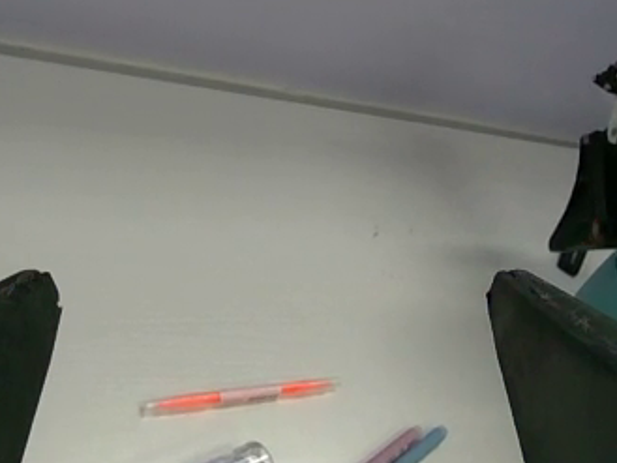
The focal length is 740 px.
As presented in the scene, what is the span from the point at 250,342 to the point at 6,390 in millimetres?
436

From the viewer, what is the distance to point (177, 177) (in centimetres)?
65.3

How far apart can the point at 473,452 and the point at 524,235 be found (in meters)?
0.307

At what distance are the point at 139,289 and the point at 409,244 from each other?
0.281 m

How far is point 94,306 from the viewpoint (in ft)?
1.726

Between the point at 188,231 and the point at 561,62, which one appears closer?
the point at 188,231

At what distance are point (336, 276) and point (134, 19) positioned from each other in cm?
33.8

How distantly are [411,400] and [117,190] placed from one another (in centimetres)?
29.5

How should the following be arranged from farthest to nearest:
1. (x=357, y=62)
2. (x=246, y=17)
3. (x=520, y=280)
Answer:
(x=357, y=62) → (x=246, y=17) → (x=520, y=280)

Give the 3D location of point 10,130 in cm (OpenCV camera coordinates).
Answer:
(-25.2, -8.6, 61.2)

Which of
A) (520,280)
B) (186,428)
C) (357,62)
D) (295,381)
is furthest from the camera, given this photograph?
(357,62)

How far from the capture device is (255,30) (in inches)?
30.81

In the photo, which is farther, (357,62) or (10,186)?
(357,62)

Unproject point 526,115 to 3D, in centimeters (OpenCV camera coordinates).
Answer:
(29.4, -15.8, 99.0)

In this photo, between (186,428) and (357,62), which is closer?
(186,428)

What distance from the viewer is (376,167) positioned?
78.3cm

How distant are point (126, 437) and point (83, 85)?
0.361 m

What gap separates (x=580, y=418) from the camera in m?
0.106

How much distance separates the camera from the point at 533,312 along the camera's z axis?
0.127 meters

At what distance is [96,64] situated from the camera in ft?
2.418

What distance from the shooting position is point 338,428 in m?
0.539

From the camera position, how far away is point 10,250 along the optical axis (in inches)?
20.88

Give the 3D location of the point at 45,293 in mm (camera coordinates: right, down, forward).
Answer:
(-53, 12, 147)
